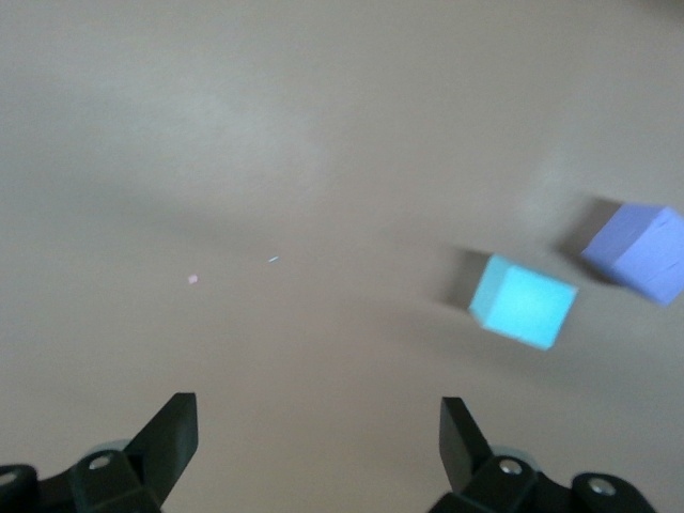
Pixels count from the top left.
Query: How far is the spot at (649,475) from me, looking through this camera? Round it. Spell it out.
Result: Forty-five centimetres
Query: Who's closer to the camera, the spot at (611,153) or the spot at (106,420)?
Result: The spot at (611,153)
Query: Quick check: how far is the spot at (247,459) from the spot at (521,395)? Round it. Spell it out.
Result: Thirty-one centimetres
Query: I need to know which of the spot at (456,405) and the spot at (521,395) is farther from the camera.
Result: The spot at (521,395)
